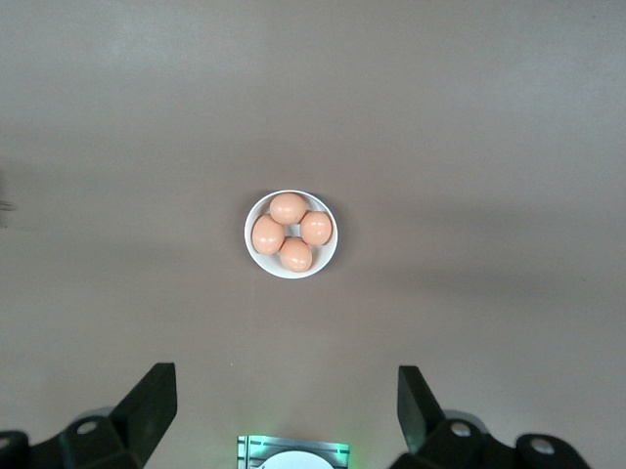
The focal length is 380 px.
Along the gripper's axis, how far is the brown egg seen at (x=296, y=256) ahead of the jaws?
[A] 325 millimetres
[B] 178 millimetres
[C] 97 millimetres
A
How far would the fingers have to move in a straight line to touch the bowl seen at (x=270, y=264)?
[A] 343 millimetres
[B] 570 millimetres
A
